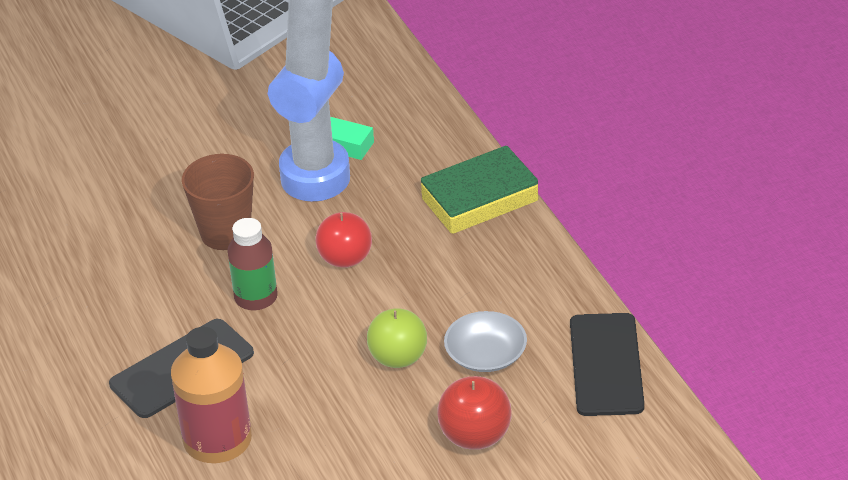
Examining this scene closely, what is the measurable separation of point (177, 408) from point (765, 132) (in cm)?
159.9

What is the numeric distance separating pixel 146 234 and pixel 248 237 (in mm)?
202

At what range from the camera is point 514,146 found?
3510 mm

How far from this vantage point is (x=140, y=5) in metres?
2.72

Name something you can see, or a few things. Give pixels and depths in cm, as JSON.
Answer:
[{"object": "sponge", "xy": [479, 189], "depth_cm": 242.5}]

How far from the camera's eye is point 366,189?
8.140 ft

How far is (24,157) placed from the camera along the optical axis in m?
2.55

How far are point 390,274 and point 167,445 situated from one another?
1.075 ft

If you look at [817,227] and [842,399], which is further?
[817,227]

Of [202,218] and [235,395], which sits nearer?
[235,395]

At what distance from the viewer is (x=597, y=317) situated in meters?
2.30

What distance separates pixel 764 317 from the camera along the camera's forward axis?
3197 mm

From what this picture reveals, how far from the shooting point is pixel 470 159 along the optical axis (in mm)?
2464

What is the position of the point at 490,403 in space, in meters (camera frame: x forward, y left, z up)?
(2.141, -0.065, -0.160)

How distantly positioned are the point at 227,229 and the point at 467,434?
411 millimetres

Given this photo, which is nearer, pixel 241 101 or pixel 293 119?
pixel 293 119

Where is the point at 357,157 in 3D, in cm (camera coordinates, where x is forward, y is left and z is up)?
(252.0, 7.7, 9.5)

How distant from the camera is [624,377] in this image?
2.23 m
